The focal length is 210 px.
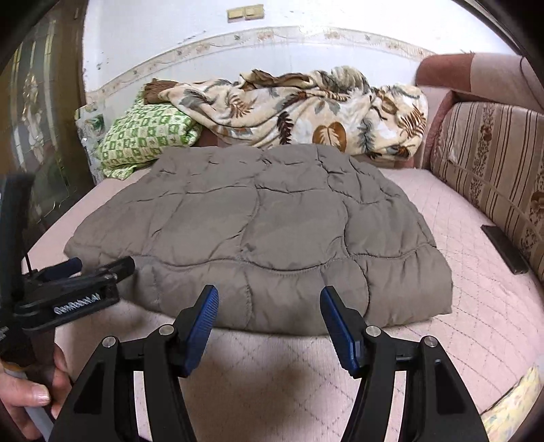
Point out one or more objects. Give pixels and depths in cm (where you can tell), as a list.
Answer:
- grey quilted padded jacket (258, 238): 18.6 cm
- pink quilted bed cover (476, 272)

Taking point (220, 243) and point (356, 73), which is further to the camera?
point (356, 73)

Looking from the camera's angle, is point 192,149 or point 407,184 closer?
point 192,149

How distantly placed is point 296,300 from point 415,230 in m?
0.14

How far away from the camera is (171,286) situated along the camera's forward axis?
0.583 feet

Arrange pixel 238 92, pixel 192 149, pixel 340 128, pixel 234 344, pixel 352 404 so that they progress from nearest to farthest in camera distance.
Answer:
pixel 352 404
pixel 234 344
pixel 192 149
pixel 340 128
pixel 238 92

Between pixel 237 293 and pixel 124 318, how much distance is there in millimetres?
170

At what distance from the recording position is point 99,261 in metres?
0.20

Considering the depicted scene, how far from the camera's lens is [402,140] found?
0.52 m

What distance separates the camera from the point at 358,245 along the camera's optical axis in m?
0.18

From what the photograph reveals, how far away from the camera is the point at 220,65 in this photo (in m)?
0.71

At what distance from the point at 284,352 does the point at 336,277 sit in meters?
0.09

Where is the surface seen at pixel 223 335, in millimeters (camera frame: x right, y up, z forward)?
(-46, -103, 192)

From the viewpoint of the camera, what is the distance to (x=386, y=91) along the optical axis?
61.7 centimetres

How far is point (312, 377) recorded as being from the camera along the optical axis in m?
0.15

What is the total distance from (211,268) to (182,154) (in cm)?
27.9

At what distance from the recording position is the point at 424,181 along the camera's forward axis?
1.631 feet

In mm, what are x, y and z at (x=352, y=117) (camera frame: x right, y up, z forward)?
(262, 370, 547)
